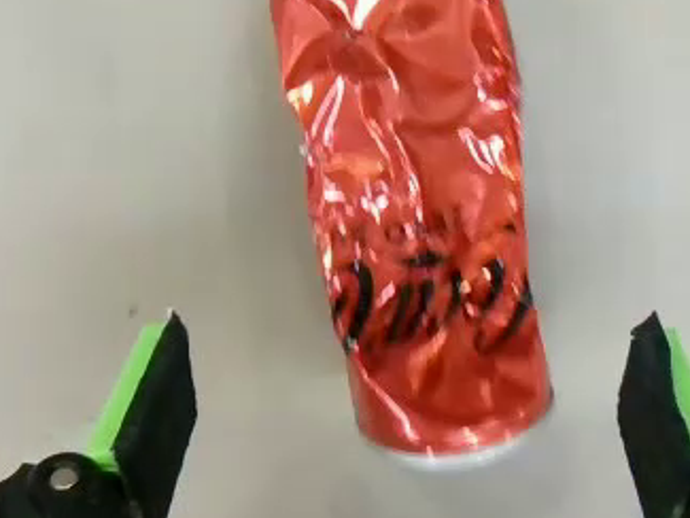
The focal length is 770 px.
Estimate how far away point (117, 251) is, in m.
0.213
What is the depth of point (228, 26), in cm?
20.9
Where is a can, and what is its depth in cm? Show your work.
Location: (412, 206)
Opposite edges: (306, 197), (521, 154)
Span in the image = sqrt((521 - 306)^2 + (197 - 154)^2) = 219 px
Physical span ≈ 5.0 cm
Depth = focal length * physical span / span in the image = 770 * 5.0 / 219 = 17.6 cm
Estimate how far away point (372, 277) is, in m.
0.168
